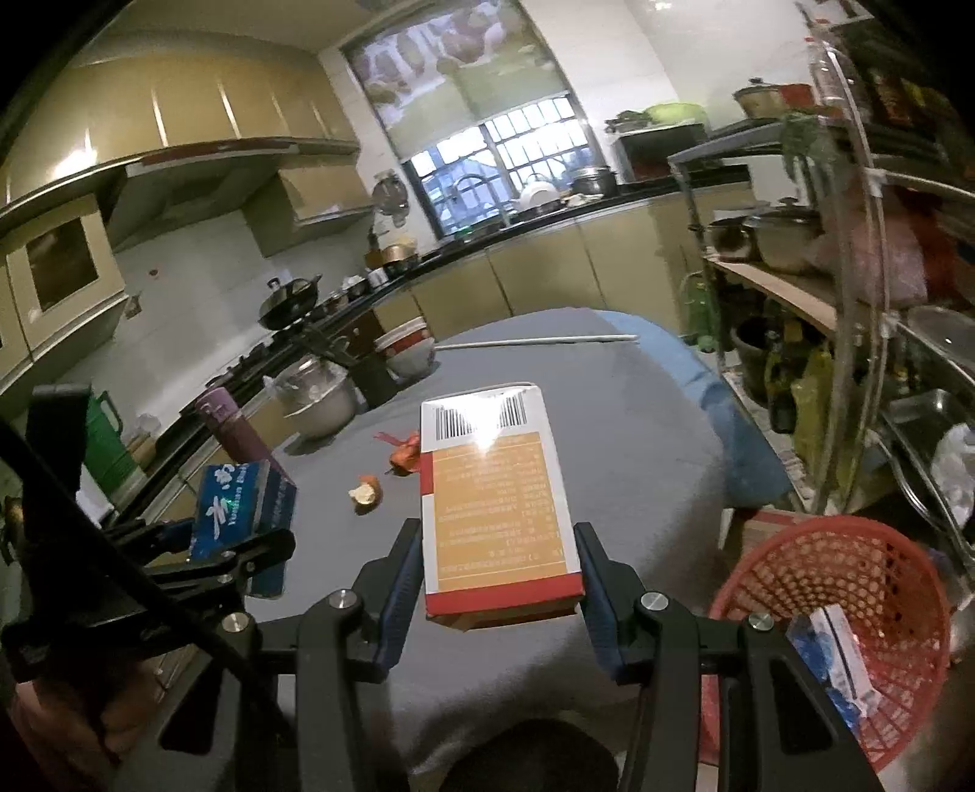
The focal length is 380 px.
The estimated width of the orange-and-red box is 43 millimeters.
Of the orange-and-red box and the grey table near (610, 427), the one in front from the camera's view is the orange-and-red box.
